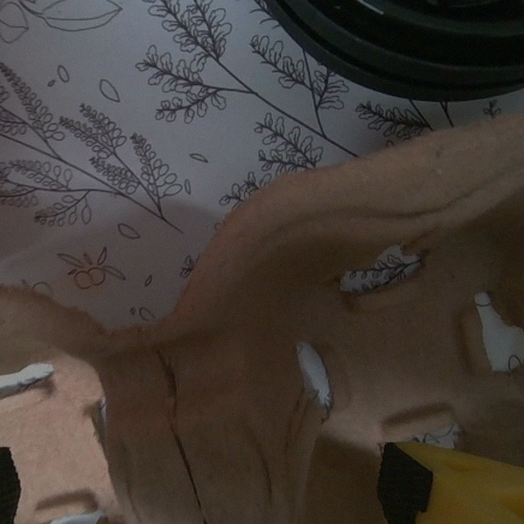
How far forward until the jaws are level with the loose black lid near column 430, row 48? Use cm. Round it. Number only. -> 3
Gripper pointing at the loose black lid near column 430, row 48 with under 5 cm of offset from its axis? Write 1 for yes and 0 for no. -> 0
